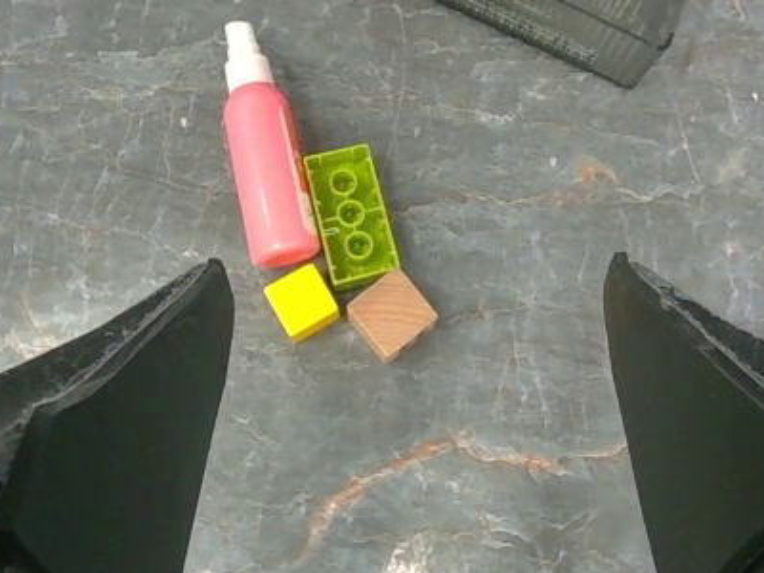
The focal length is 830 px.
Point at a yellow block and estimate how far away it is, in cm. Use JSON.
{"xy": [297, 297], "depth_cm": 37.1}
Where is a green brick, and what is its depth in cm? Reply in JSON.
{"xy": [348, 197], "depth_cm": 39.5}
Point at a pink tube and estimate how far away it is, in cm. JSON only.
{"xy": [258, 117], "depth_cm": 39.1}
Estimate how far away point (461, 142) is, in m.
0.43
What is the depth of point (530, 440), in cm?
38.4
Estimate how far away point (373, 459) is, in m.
0.38
